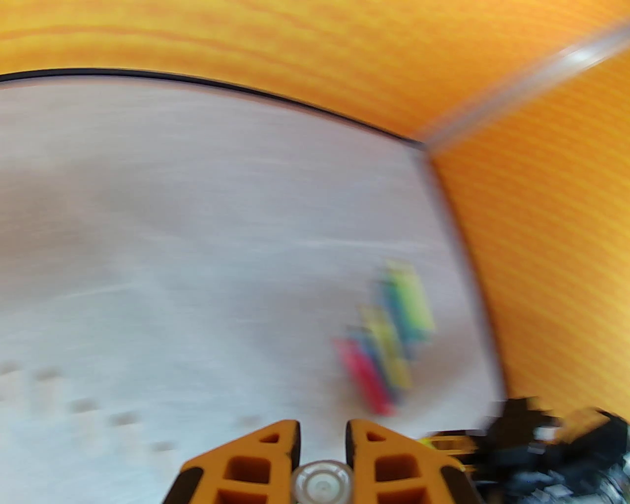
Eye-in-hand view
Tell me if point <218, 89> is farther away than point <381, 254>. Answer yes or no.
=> No
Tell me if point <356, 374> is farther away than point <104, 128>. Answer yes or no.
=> Yes
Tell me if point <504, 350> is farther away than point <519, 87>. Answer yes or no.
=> Yes
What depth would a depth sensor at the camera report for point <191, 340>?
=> About 27.3 centimetres
